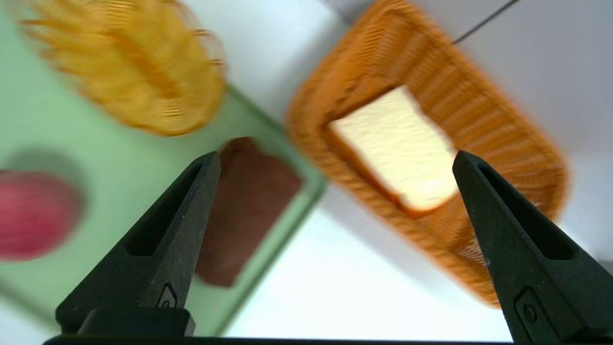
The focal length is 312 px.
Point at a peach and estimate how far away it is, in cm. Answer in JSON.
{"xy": [33, 215], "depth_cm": 21.5}
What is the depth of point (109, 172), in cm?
29.3
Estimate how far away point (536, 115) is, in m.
0.350
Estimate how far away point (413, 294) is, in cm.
36.7
